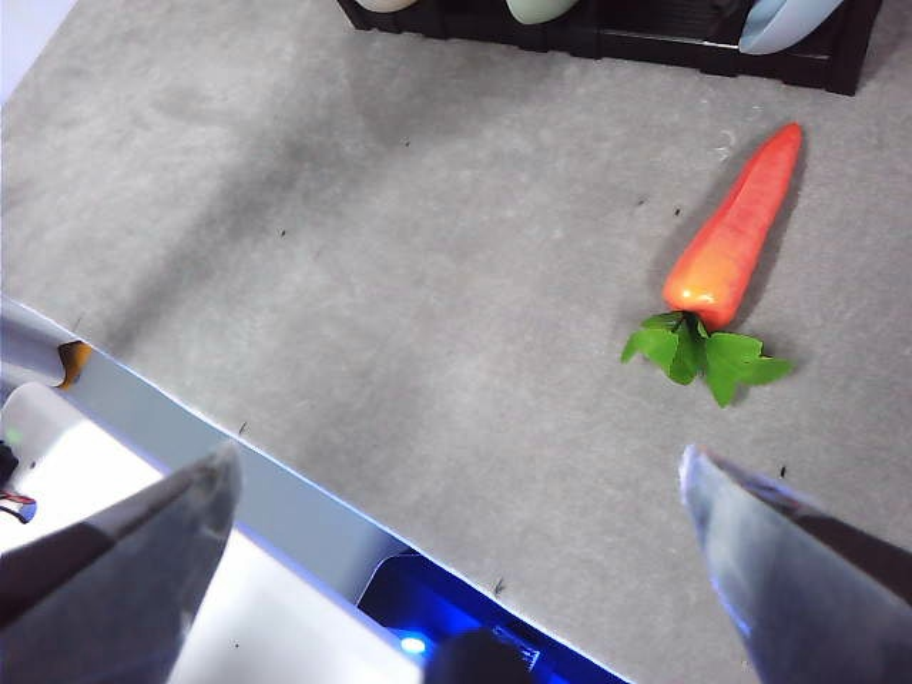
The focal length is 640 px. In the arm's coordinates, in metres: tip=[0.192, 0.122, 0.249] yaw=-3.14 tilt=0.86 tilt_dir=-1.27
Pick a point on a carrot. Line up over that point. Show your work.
Carrot: at (707, 281)
Spot straight below the gripper: (608, 575)
Gap right in the image ≈ 0.069 m
Gap up in the image ≈ 0.142 m
Image right, in the arm's axes = (cos(yaw), sin(yaw)) = (cos(-3.14), sin(-3.14)) = (-1.000, -0.002)
Image up, in the arm's axes = (-sin(yaw), cos(yaw)) = (0.002, -1.000)
Move = gap right · image right + gap up · image up = 0.069 · (-1.000, -0.002) + 0.142 · (0.002, -1.000) = (-0.069, -0.142) m
Target = tip + move = (0.192, 0.122) + (-0.069, -0.142) = (0.123, -0.020) m
Distance to move = √((-0.069)² + (-0.142)²) = 0.158 m
Lined up to begin with (within 0.02 m)? 0.158 ≥ 0.02, so no
